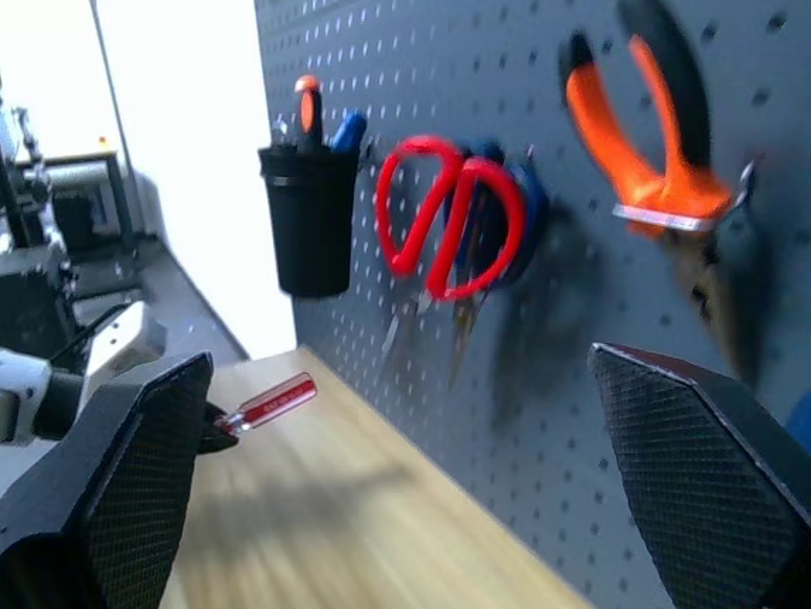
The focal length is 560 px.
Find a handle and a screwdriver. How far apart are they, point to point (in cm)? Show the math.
Handle: at (481, 170), depth ≈ 29.9 cm
Screwdriver: at (309, 125), depth ≈ 43.3 cm
Gap in the image plane ≈ 12.7 cm
Depth gap = 43.3 − 29.9 = 13.4 cm
Total distance = √(gap in the image plane² + depth gap²) = √(12.7² + 13.4²) = 18.5 cm
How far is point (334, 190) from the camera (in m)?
0.439
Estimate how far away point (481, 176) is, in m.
0.301
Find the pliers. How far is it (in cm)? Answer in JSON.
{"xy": [684, 207], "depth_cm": 20.3}
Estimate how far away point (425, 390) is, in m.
0.497
